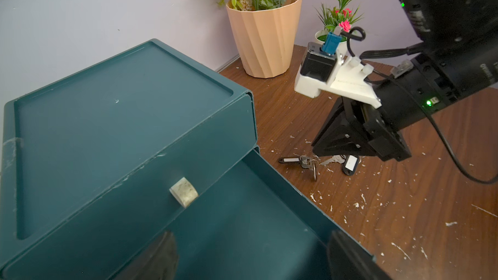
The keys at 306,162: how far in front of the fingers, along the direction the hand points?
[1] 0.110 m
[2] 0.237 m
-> 2
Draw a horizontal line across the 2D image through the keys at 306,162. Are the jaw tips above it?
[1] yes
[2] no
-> 2
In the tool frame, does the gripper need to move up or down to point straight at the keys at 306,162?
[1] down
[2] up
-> 1
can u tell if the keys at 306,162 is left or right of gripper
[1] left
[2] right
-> 2
